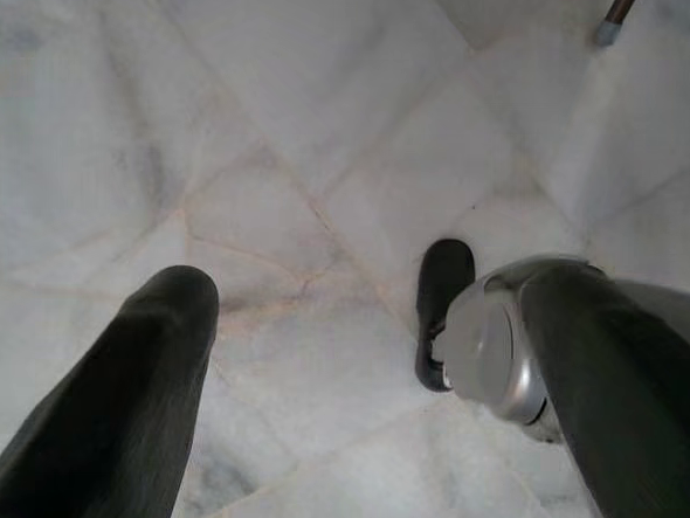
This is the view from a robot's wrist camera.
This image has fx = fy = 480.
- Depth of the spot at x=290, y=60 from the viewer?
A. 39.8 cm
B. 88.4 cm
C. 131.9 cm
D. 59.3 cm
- D
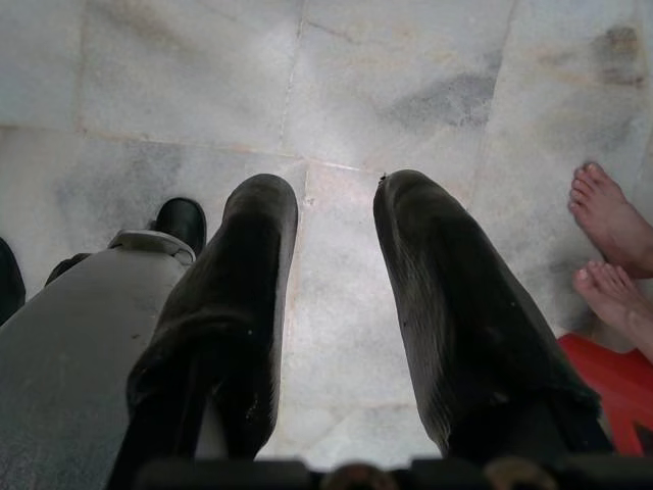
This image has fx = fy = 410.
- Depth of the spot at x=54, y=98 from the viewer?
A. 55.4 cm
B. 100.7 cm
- A
